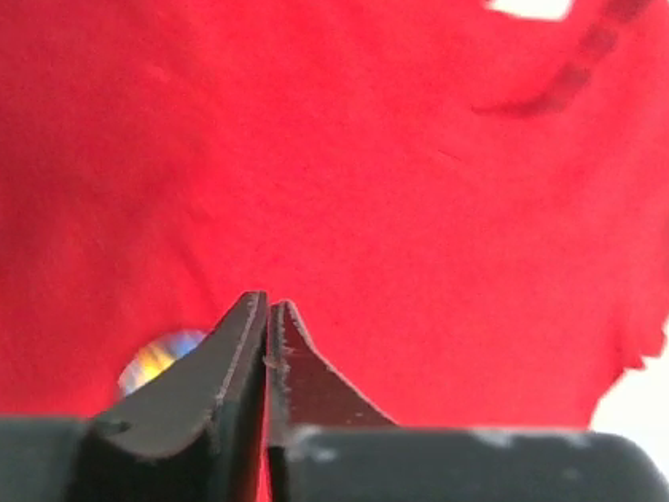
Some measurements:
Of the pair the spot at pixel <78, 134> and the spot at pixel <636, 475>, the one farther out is the spot at pixel <78, 134>.
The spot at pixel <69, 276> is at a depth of 170 mm.
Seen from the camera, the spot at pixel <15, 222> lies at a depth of 155 mm.
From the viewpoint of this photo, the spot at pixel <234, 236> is 205 mm away.
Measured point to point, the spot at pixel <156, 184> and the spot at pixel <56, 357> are 59 mm apart.
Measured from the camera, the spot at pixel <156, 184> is 178 mm away.
